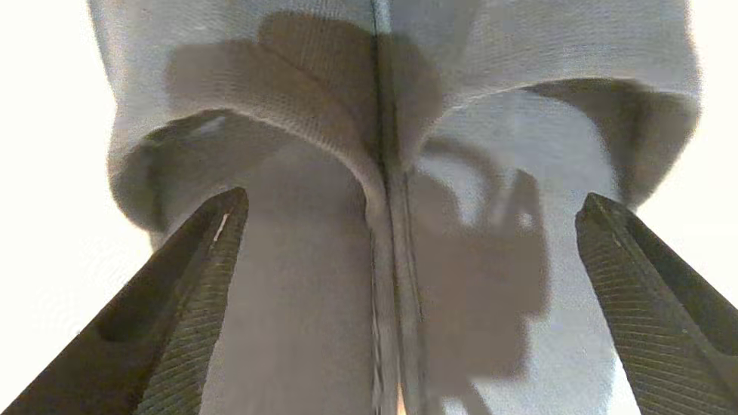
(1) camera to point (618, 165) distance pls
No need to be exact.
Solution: 17 centimeters
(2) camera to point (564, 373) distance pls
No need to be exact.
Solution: 17 centimeters
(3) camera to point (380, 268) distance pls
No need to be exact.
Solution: 18 centimeters
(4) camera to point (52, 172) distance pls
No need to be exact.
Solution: 20 centimeters
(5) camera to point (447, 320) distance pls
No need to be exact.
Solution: 18 centimeters
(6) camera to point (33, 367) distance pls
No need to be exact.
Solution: 20 centimeters
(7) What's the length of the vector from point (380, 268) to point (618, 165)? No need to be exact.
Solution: 9 centimeters
